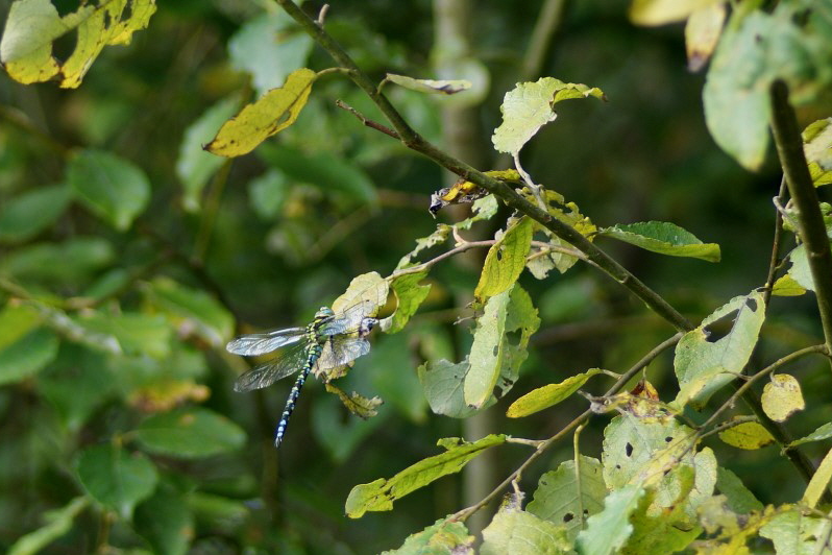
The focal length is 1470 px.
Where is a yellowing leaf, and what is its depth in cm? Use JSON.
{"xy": [264, 116], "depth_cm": 64.9}
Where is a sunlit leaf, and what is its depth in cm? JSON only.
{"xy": [414, 477], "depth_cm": 69.5}
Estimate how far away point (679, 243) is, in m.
0.700
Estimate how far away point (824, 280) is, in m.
0.629
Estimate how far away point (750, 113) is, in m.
0.551
